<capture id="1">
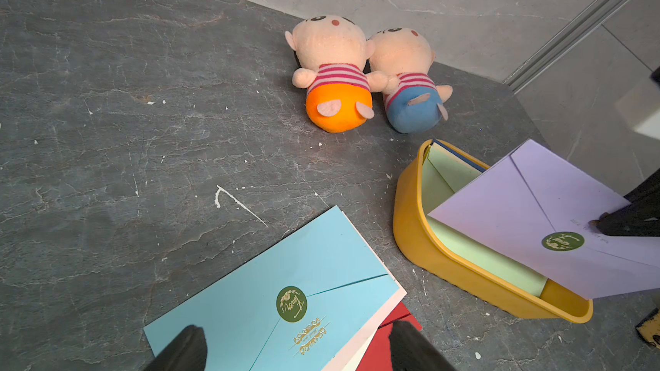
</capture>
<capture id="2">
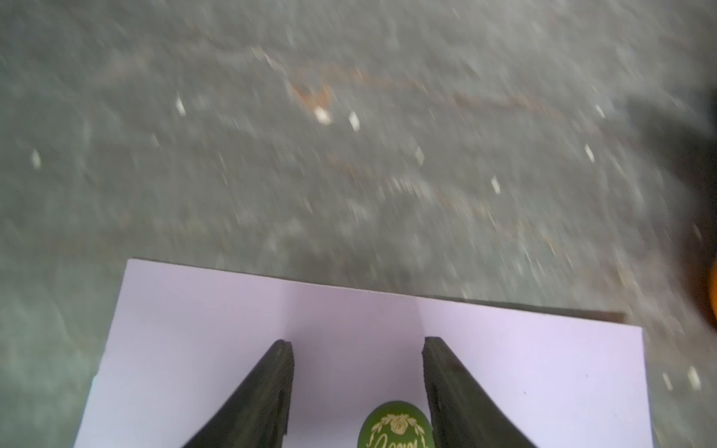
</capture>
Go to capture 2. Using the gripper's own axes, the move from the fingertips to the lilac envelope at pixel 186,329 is 6.1 cm left, 1.3 cm up and 0.0 cm forward.
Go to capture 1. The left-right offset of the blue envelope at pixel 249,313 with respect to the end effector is 4.3 cm left.
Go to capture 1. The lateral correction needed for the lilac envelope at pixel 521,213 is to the right.
